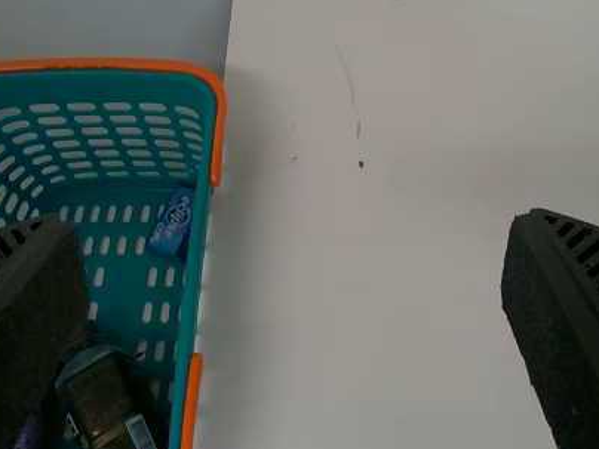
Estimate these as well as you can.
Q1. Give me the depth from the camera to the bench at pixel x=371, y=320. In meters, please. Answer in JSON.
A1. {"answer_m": 0.449}

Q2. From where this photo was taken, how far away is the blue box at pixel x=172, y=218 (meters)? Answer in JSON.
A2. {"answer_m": 0.623}

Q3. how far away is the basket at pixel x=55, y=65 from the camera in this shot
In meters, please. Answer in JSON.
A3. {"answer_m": 0.510}

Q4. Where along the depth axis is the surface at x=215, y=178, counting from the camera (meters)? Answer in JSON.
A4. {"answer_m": 0.434}

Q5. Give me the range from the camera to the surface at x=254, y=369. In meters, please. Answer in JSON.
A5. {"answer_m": 0.441}

